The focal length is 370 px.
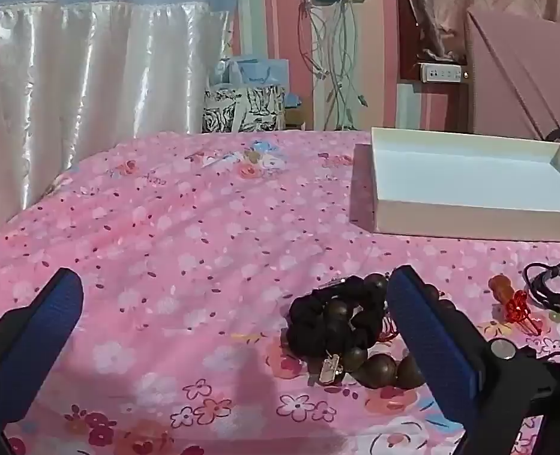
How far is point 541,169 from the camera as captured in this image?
451mm

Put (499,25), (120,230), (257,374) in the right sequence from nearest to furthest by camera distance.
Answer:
(257,374) → (120,230) → (499,25)

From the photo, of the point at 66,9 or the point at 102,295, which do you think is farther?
the point at 66,9

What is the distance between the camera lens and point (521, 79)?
0.961 meters

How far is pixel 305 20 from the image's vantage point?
3.474 ft

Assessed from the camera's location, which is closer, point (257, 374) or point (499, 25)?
point (257, 374)

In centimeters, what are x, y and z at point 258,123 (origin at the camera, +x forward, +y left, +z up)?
(81.7, 4.6, 23.5)

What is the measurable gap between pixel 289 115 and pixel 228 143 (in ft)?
1.515

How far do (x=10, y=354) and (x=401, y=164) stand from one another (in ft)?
1.574

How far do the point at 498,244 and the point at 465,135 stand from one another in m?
0.245

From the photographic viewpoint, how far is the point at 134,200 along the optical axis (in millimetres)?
359

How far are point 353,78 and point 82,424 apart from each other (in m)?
1.193

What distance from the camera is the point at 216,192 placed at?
38.8 cm

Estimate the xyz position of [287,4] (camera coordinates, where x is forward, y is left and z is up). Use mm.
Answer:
(1038, -41, 707)

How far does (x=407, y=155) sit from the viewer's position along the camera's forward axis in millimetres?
500

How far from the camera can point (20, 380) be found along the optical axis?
6.3 centimetres

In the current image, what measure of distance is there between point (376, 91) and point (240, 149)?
2.669 ft

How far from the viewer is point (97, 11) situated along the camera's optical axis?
415 mm

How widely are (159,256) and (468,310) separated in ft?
0.778

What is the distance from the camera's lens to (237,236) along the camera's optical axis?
32.4 centimetres

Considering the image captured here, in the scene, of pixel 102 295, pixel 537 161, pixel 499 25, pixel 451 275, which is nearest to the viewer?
pixel 102 295

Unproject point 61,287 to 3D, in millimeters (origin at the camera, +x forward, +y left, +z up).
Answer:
(89, 59, -19)

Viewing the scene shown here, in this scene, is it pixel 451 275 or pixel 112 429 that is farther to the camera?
pixel 451 275
